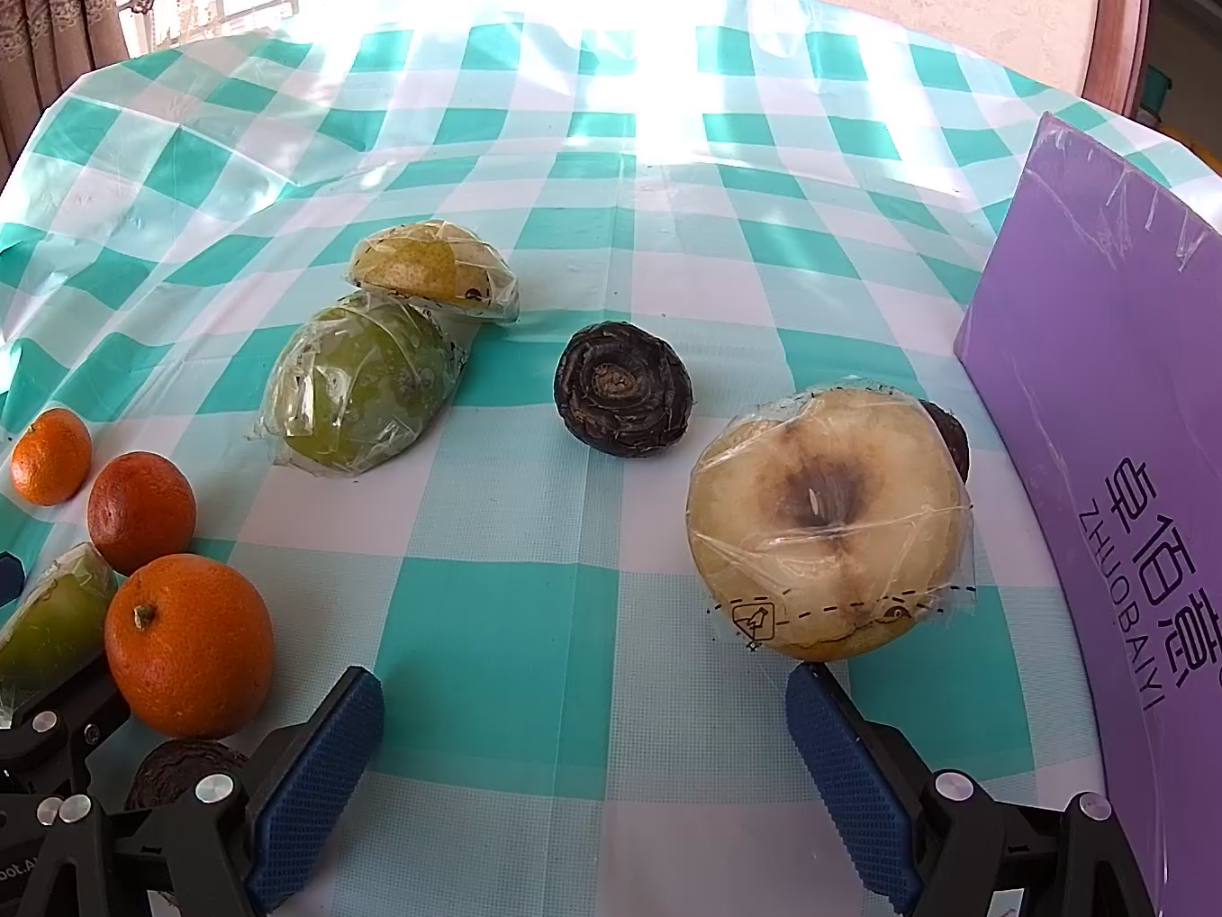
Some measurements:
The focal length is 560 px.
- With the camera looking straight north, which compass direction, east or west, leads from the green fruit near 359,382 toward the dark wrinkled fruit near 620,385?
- east
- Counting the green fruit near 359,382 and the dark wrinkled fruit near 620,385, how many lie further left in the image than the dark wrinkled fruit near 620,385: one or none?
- one
